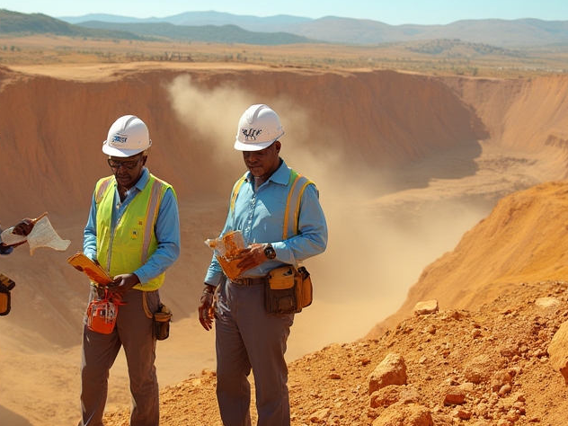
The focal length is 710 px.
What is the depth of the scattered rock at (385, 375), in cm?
470.7
